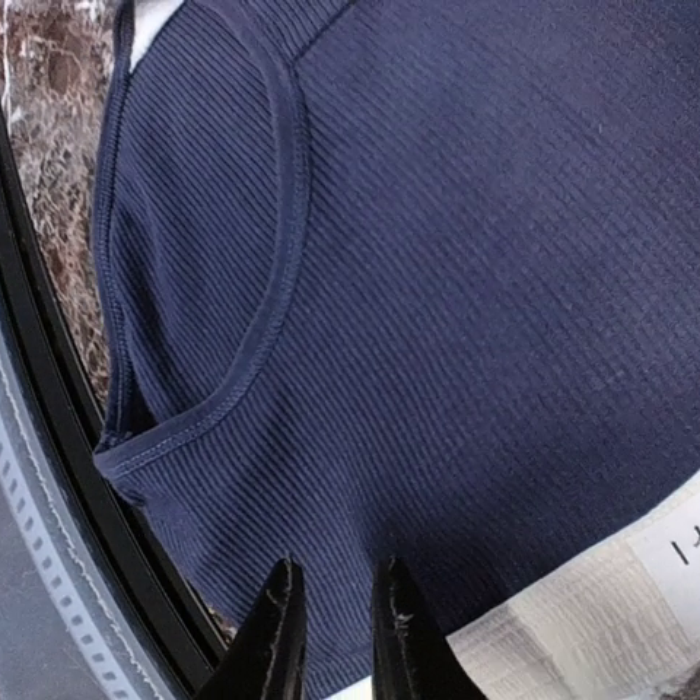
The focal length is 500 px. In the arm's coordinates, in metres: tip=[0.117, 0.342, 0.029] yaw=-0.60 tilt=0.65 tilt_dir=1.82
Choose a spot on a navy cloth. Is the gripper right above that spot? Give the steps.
Navy cloth: pixel (457, 270)
Spot straight below the gripper: (377, 567)
Offset right in the picture ≈ 0.019 m
Offset up in the picture ≈ 0.068 m
Picture right, in the arm's axes = (cos(yaw), sin(yaw)) = (cos(-0.60), sin(-0.60)) = (0.825, -0.565)
Picture up, in the arm's axes = (-sin(yaw), cos(yaw)) = (0.565, 0.825)
Move = offset right · picture right + offset up · picture up = 0.019 · (0.825, -0.565) + 0.068 · (0.565, 0.825) = (0.054, 0.045) m
New position = tip + move = (0.117, 0.342) + (0.054, 0.045) = (0.171, 0.387) m
Distance to move = √(0.054² + 0.045²) = 0.070 m
Lined up (within 0.02 m)? 0.070 ≥ 0.02, so no
